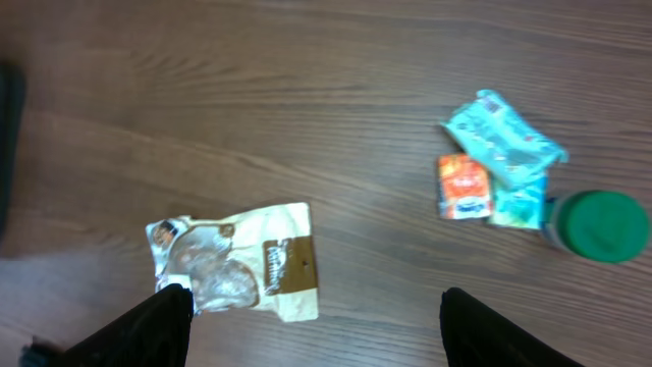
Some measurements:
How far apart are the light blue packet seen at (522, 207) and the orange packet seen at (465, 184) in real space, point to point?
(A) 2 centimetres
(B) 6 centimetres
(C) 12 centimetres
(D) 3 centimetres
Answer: B
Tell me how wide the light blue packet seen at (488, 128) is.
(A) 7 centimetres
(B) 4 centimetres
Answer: A
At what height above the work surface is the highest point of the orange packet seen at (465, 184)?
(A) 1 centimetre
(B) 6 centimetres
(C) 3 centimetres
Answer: C
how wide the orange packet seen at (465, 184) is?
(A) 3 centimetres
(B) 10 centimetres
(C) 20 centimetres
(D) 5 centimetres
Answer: D
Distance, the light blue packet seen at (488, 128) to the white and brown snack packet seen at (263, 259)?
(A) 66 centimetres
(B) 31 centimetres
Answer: B
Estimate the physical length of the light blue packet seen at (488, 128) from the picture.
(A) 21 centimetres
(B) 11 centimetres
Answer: B
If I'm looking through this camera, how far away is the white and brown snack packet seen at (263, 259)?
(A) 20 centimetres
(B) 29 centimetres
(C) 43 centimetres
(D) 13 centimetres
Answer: C
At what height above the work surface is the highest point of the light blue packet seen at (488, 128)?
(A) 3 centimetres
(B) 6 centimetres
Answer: B
